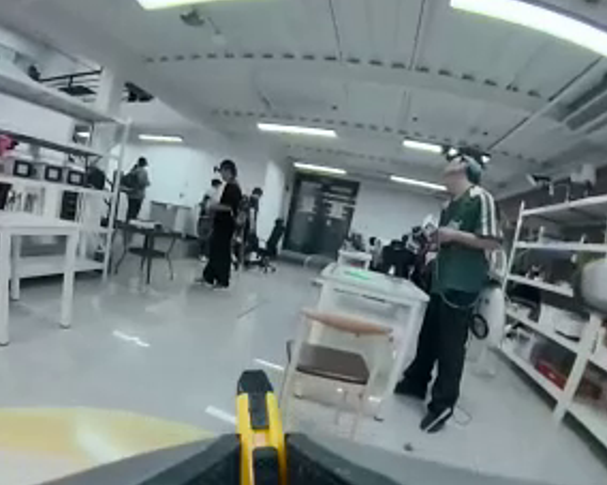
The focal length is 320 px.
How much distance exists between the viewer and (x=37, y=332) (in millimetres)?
1683

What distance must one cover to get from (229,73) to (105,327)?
3.466 meters

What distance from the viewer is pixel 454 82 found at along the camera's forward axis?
328.3 cm

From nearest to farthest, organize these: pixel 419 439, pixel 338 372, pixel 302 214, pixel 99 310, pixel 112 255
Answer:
1. pixel 338 372
2. pixel 419 439
3. pixel 99 310
4. pixel 112 255
5. pixel 302 214

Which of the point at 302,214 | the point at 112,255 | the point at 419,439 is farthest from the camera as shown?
the point at 302,214

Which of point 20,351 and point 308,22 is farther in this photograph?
point 308,22

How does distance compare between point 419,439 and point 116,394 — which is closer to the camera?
point 116,394

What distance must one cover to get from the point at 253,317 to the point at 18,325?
7.116 ft

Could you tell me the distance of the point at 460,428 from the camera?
1.872 meters

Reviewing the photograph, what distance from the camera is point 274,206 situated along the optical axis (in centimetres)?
512.7

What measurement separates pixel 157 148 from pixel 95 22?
97.98 inches

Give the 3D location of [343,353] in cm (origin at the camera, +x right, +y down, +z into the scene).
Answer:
(21.4, 57.0, 161.7)

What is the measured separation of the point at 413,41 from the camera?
2.820m

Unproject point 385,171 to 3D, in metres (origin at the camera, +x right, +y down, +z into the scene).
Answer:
(1.329, -1.140, 5.223)

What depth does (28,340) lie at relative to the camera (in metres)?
1.541

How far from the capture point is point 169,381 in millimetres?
1684

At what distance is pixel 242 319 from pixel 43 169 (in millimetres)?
2434

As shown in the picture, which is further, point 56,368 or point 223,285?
point 223,285

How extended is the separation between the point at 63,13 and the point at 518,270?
6.259 metres

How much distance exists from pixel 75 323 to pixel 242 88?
3813 millimetres

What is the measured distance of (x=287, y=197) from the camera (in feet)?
17.083

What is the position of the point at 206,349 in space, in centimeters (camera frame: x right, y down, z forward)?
(-71.2, 79.3, 223.2)

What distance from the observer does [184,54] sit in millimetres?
3609
